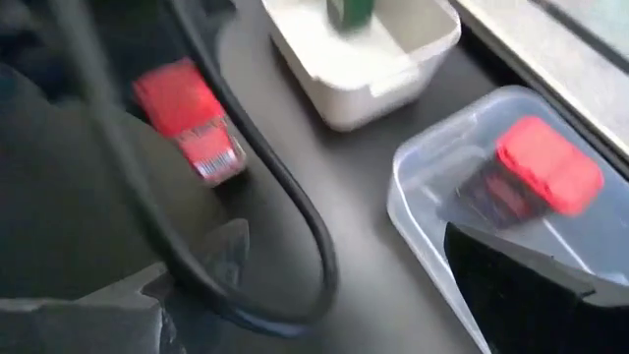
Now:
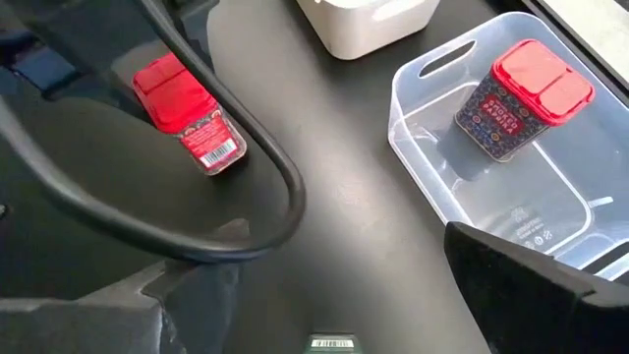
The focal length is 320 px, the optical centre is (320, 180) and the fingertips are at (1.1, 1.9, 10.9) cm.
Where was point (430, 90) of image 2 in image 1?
[431, 164]
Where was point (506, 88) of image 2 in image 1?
[511, 168]
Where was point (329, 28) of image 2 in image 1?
[328, 103]
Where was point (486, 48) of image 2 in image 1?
[489, 127]
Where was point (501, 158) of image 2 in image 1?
[506, 232]
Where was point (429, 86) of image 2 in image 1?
[430, 161]
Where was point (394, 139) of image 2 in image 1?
[394, 213]
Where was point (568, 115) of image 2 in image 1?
[579, 201]
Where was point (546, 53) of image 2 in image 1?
[551, 135]
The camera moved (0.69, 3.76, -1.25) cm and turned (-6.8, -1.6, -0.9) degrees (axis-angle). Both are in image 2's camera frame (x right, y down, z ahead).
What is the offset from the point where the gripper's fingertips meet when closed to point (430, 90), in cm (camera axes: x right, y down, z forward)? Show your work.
Same point in image 1: (431, 164)
Lens distortion: small
Without the rotation = (431, 164) rotated by (6.8, 1.6, 0.9) degrees = (443, 127)
Disparity in y = 127 − 90 = 37 px
Pixels from centre = 127 − 180 = -53 px
Depth = (focal length × move down − pixels from centre × move ahead) / disparity = (320 × 3.76 − (-53) × (-1.25)) / 37 = (1203.2 − 66.25) / 37 = 1136.95 / 37 = 30.7 cm
Right of the camera = (x − centre x) × depth / focal length = (430 − 320) × 30.7 / 320 = 10.6 cm
Down from the camera = (y − centre y) × depth / focal length = (90 − 180) × 30.7 / 320 = -8.6 cm
Offset = (right, down, depth) − fingertips = (10.6, -8.6, 30.7) − (1.1, 1.9, 10.9) = (9.5, -10.5, 19.8) cm
Between the fingers? no
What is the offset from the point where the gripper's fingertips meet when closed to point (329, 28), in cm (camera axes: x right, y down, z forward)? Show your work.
Same point in image 1: (328, 103)
Lens distortion: small
Without the rotation = (328, 103) rotated by (6.8, 1.6, 0.9) degrees = (339, 62)
Disparity in y = 62 − 28 = 34 px
Pixels from centre = 62 − 180 = -118 px
Depth = (focal length × move down − pixels from centre × move ahead) / disparity = (320 × 3.76 − (-118) × (-1.25)) / 34 = (1203.2 − 147.5) / 34 = 1055.7 / 34 = 31.1 cm
Right of the camera = (x − centre x) × depth / focal length = (329 − 320) × 31.1 / 320 = 0.9 cm
Down from the camera = (y − centre y) × depth / focal length = (28 − 180) × 31.1 / 320 = -14.8 cm
Offset = (right, down, depth) − fingertips = (0.9, -14.8, 31.1) − (1.1, 1.9, 10.9) = (-0.2, -16.7, 20.2) cm
Between the fingers? no
